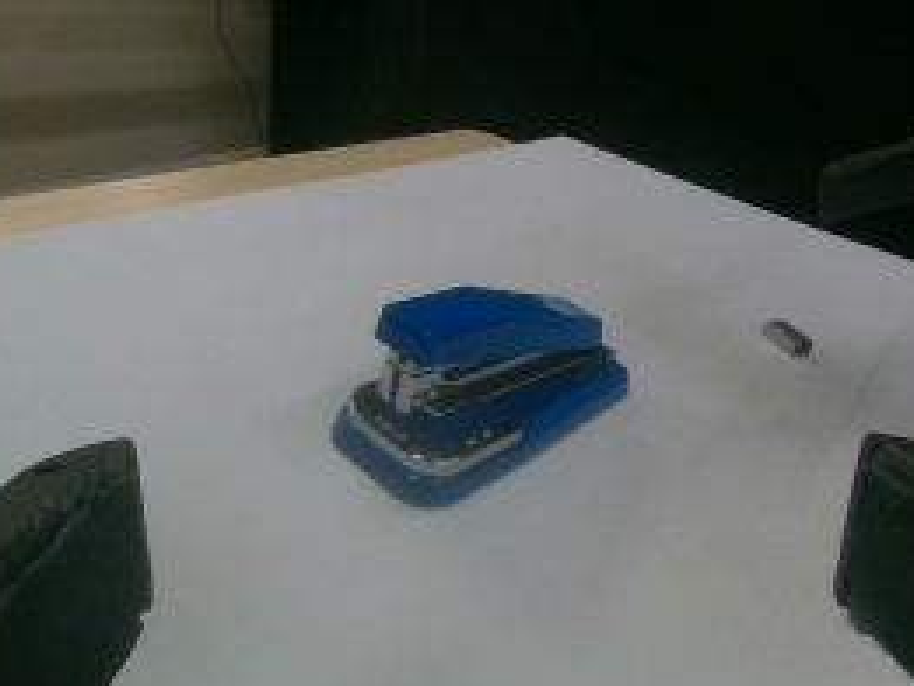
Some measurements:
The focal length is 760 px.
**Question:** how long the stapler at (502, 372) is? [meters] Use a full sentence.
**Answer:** The physical length of the stapler at (502, 372) comes to roughly 0.105 meters.

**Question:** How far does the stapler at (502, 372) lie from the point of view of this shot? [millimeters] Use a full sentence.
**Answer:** The z-distance from the camera to the stapler at (502, 372) is 288 millimeters.

